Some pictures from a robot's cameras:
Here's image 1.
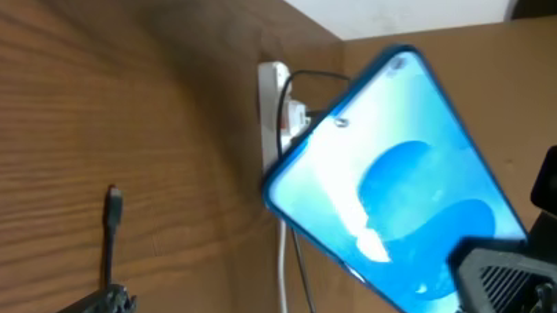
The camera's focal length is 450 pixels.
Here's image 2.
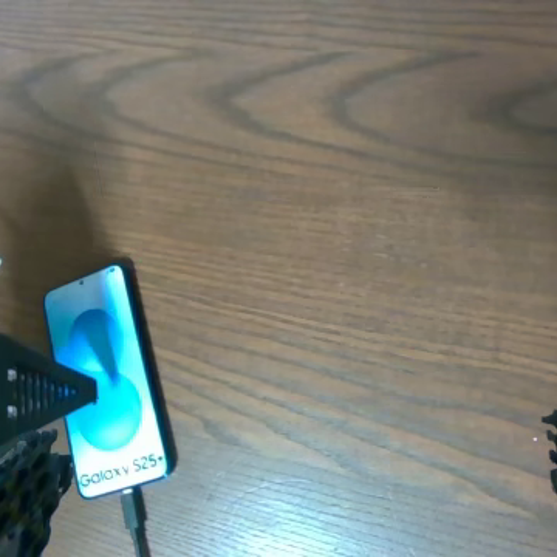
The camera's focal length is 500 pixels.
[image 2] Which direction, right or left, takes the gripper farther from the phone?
right

